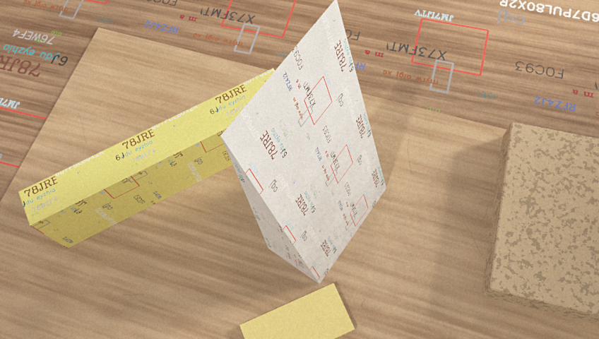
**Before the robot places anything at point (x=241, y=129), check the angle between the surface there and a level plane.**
76°.

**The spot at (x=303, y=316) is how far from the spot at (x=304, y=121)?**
0.145m.

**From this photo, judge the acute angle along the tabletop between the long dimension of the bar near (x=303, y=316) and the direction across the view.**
23°.

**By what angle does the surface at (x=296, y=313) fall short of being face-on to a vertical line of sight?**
0°.

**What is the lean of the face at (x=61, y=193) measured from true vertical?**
90°.

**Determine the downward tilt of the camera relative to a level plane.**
66°.

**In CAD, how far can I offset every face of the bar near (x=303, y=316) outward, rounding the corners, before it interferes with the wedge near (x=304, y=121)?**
0.004m.

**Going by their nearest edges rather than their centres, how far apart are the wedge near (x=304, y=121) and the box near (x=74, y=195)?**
0.036m.

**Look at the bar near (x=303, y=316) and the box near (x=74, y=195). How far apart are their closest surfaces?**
0.106m.

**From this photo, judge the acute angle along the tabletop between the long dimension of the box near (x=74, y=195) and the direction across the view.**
28°.

